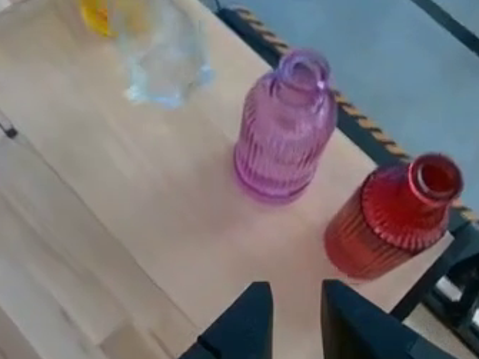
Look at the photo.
Query: If each half of the frame held a separate inventory, which half's inventory, left or right, would contain the ribbed red vase at 389,222?
Result: right
Query: Should a hand pushing the ribbed red vase at 389,222 toward the gripper rest on its left side, camera's view?
Result: no
